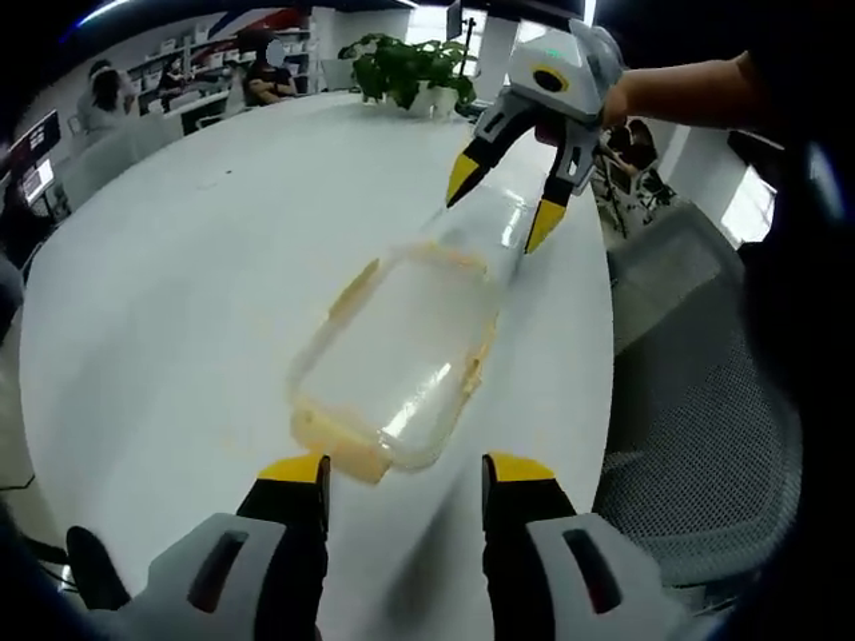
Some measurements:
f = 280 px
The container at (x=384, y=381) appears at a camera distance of 7.1 inches.
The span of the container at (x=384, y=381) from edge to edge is 4.6 inches.
